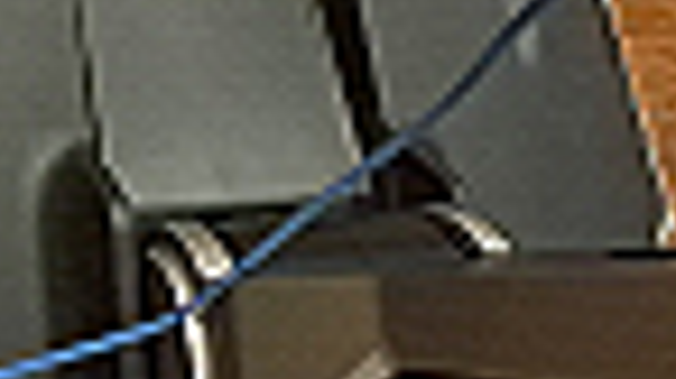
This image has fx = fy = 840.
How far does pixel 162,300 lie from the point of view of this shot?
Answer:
That's 14.5in.
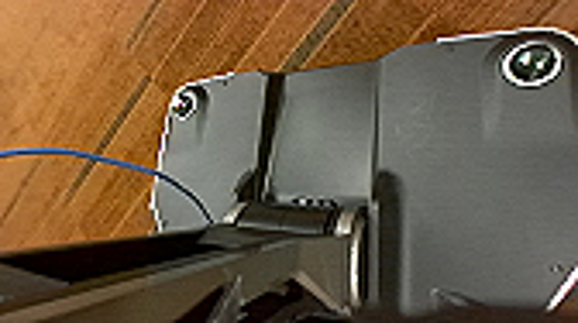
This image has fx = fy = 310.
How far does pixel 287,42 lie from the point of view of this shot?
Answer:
That's 32.6in.
